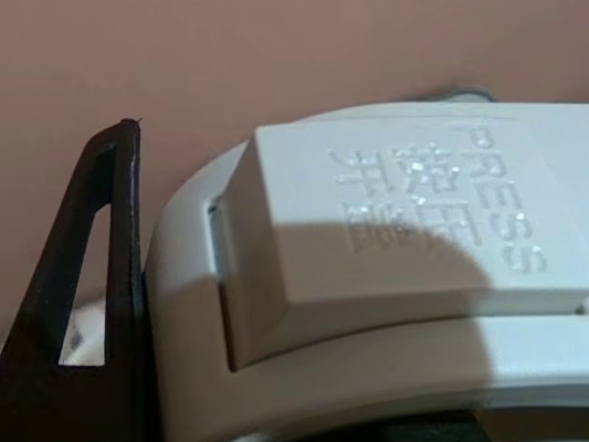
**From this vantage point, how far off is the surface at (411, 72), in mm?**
about 471 mm

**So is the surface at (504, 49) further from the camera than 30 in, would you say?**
no

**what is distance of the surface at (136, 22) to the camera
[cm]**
about 33.4 cm

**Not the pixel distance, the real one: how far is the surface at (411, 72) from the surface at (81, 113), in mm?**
about 215 mm

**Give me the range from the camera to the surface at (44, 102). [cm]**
about 34.3 cm

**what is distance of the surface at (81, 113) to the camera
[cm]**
about 36.0 cm

